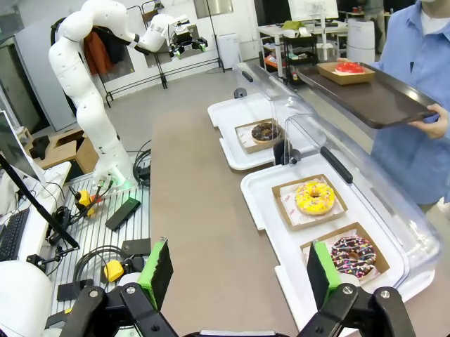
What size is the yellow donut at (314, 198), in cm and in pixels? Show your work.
Physical span ~ 9.3 cm
Edge pixels: (295, 198), (335, 198)
Span in the image = 335 - 295 = 40 px
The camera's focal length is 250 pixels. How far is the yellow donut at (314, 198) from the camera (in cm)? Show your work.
Depth = focal length * physical span / span in the image = 250 * 9.3 / 40 = 58.1 cm
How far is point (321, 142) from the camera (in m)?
0.467
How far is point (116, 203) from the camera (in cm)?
94.3
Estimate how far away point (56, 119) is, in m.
3.656
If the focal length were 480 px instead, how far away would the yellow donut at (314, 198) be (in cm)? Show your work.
Depth = focal length * physical span / span in the image = 480 * 9.3 / 40 = 111.6 cm
